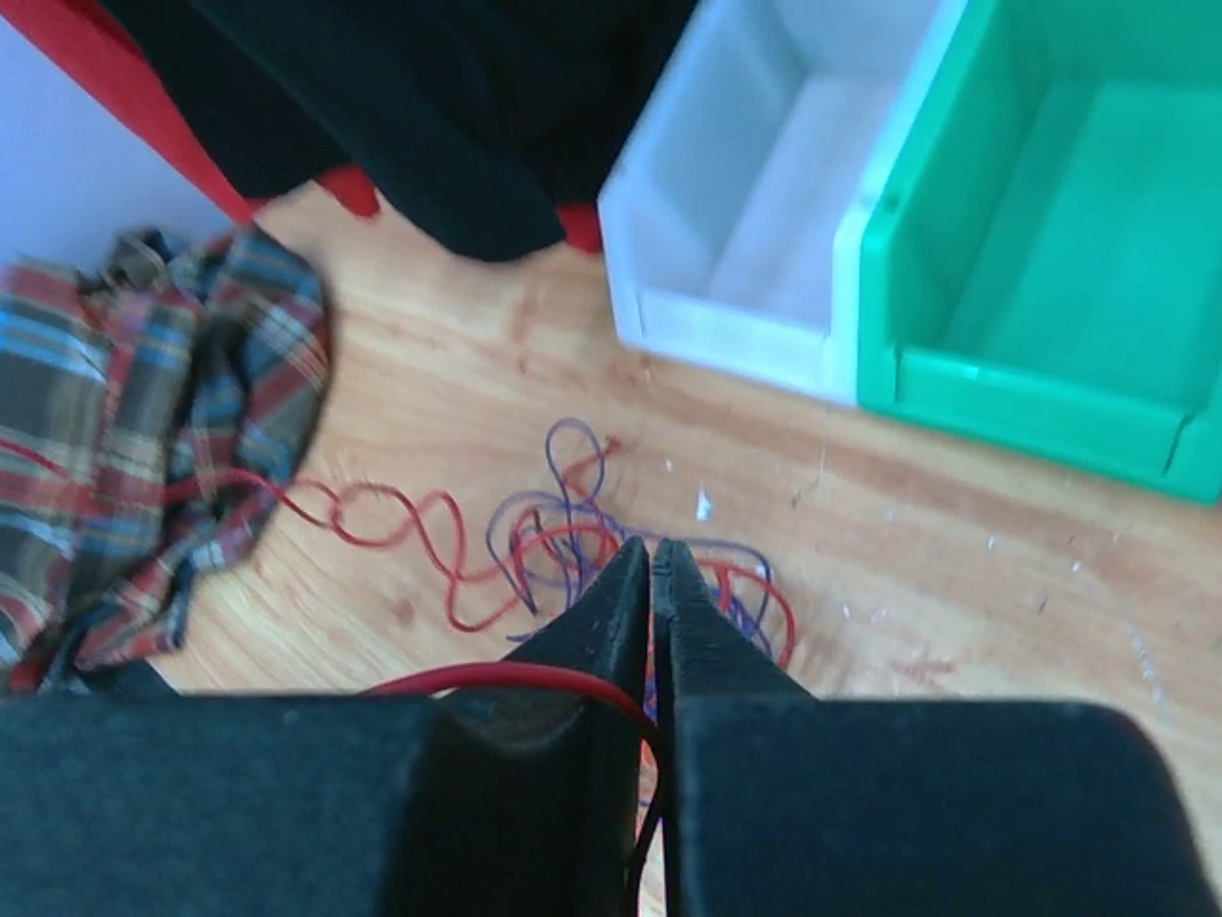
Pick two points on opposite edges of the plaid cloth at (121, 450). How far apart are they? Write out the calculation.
Real size ~ 22.5 cm
Edge pixels: (77, 271), (171, 647)
Apparent size = sqrt((171 - 77)**2 + (647 - 271)**2) = 388 px
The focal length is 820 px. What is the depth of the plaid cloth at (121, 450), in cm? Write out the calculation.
Depth = focal length * real size / apparent size = 820 * 22.5 / 388 = 47.6 cm
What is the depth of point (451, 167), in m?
0.274
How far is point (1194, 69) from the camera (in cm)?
31.0
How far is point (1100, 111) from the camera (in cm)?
33.2
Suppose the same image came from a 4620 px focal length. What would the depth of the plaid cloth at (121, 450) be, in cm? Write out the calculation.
Depth = focal length * real size / apparent size = 4620 * 22.5 / 388 = 267.9 cm
